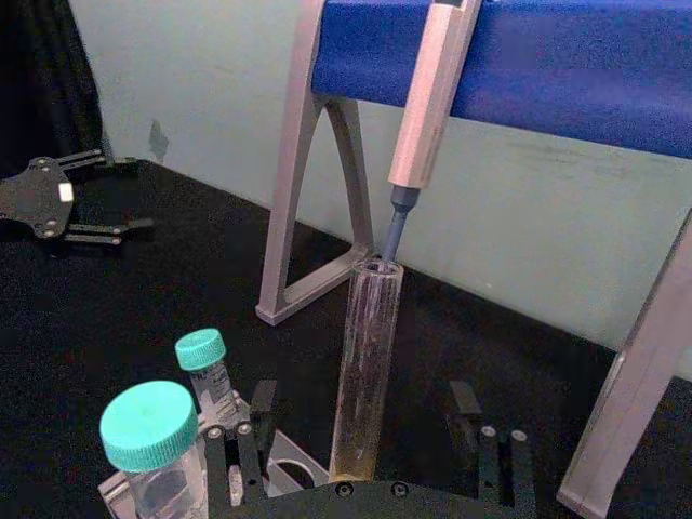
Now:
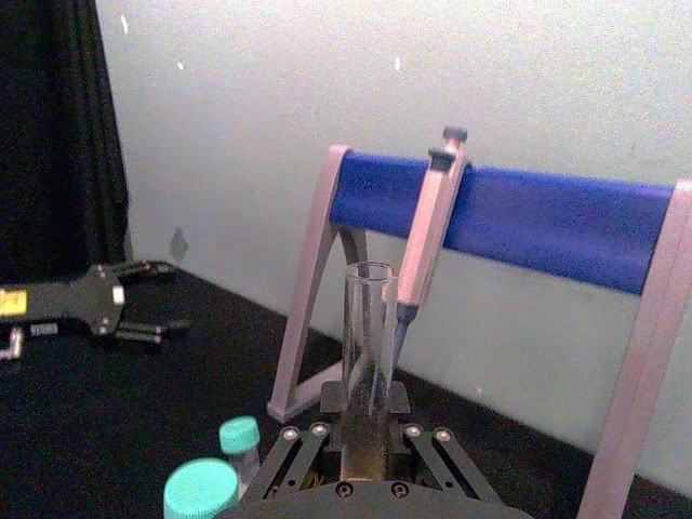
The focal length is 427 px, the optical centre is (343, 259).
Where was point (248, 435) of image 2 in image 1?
[210, 349]
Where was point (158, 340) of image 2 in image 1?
[116, 241]
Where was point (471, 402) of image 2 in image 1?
[479, 297]
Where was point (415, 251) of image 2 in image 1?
[416, 118]
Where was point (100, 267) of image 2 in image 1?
[41, 161]
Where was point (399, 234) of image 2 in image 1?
[396, 102]
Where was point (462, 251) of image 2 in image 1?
[474, 118]
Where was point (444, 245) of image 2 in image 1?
[453, 111]
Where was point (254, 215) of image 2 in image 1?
[233, 99]
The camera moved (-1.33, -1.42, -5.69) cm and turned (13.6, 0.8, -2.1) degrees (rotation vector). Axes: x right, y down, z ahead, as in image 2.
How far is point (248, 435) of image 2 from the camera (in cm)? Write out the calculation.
Match in image 1: (210, 349)
Lens distortion: small
Corrected for the turn = (210, 349) rotated by (-13.6, -0.8, 2.1) degrees = (187, 458)
Disparity in x = 187 - 248 = -61 px
Pixels from centre = 187 - 343 = -156 px
Depth = (focal length × move right - pixels from centre × move ahead) / disparity = (427 × (-1.33) - (-156) × (-5.69)) / (-61) = (-567.91 - 887.64) / (-61) = -1455.55 / (-61) = 23.9 cm
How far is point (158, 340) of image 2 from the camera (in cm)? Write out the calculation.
Match in image 1: (116, 241)
Lens distortion: small
Corrected for the turn = (116, 241) rotated by (-13.6, -0.8, 2.1) degrees = (103, 335)
Disparity in x = 103 - 158 = -55 px
Pixels from centre = 103 - 343 = -240 px
Depth = (focal length × move right - pixels from centre × move ahead) / disparity = (427 × (-1.33) - (-240) × (-5.69)) / (-55) = (-567.91 - 1365.6) / (-55) = -1933.51 / (-55) = 35.2 cm
